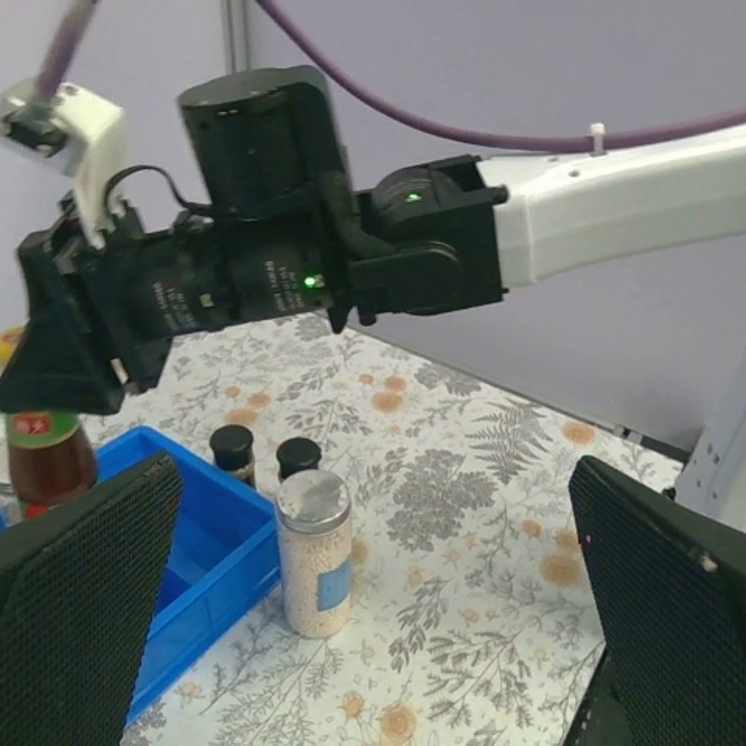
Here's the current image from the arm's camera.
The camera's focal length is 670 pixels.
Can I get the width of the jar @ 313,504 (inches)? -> I'd say 2.2 inches.
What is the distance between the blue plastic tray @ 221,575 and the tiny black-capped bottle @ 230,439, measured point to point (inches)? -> It's about 5.4 inches.
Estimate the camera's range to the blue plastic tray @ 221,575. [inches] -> I'd estimate 21.1 inches.
